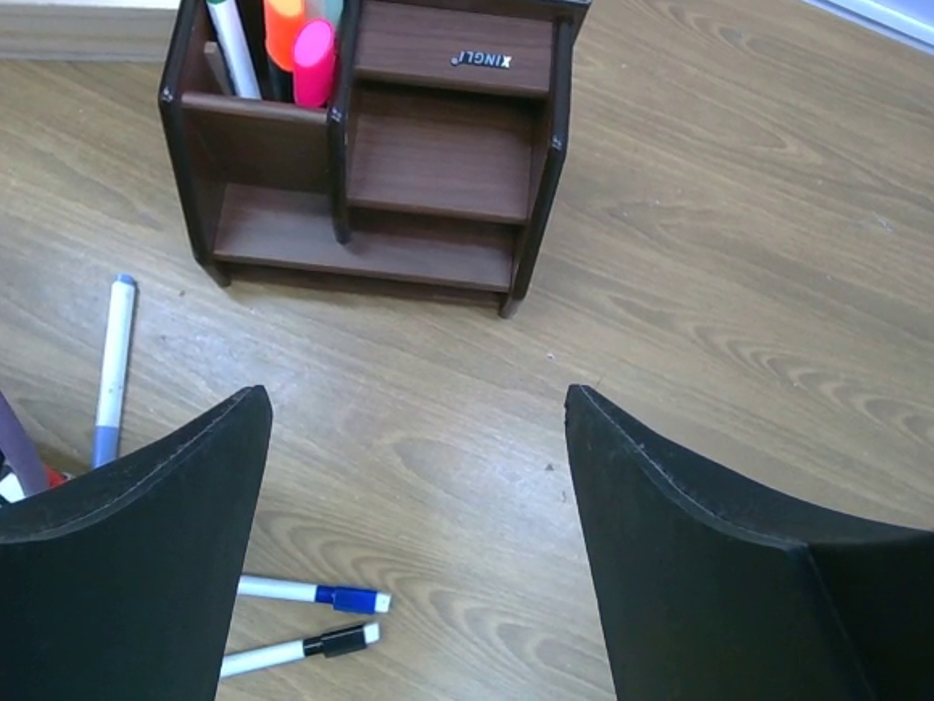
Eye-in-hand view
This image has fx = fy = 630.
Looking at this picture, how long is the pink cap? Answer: approx. 3.7 cm
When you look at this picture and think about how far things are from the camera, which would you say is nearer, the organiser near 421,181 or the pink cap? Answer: the pink cap
